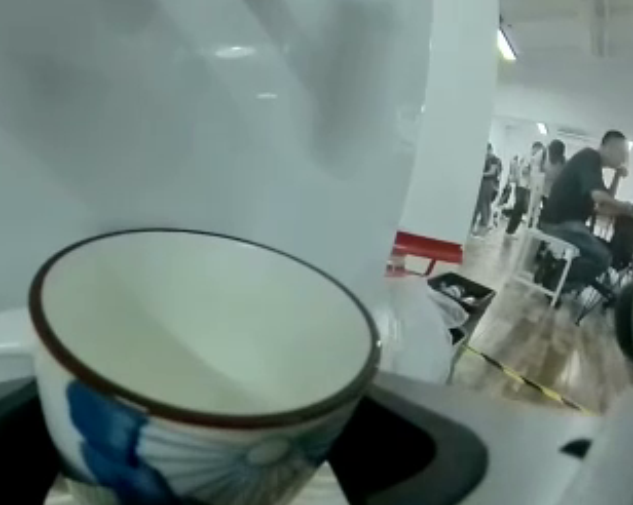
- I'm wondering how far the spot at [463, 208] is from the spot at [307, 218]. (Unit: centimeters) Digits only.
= 116.9
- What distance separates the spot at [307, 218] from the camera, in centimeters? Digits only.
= 12.3
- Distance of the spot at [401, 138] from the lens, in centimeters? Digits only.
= 12.4
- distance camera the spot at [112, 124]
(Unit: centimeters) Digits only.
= 6.1
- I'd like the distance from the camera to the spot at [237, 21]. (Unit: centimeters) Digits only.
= 7.8
